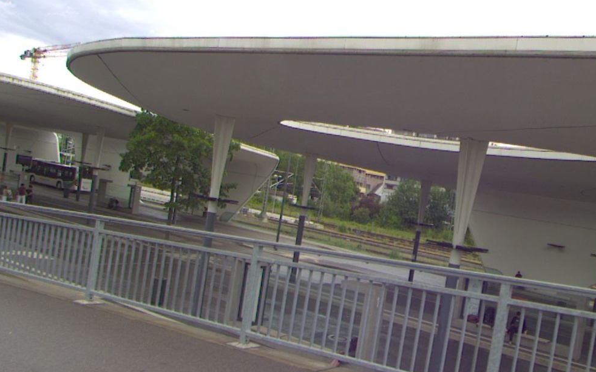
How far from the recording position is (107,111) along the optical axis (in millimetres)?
35729

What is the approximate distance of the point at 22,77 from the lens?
104 ft

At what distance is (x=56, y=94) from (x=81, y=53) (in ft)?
50.1

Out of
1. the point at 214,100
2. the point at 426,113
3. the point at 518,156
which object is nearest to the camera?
the point at 426,113

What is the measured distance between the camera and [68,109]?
1393 inches

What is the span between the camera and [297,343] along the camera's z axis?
1762cm

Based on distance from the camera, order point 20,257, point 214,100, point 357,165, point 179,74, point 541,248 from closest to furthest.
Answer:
point 20,257 < point 179,74 < point 214,100 < point 357,165 < point 541,248

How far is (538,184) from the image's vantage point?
2482 cm

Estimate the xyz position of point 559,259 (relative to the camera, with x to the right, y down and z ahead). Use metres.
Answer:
(19.60, 5.16, 42.39)

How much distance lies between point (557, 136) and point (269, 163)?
161 ft

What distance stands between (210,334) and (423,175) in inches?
701

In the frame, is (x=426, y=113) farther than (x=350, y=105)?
No

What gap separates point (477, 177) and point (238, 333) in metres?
9.01

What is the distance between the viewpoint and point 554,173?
22371 mm

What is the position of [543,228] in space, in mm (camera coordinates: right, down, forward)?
(18633, 3047, 43342)

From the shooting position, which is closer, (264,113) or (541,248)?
(264,113)

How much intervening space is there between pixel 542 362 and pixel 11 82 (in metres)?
27.0

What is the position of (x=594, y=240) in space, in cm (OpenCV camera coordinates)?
(2153, 375, 4082)

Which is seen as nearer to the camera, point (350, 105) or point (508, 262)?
point (350, 105)

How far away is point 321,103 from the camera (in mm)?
14928

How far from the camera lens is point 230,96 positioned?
666 inches

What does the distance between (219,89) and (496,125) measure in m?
7.67

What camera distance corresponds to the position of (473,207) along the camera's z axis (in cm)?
1507
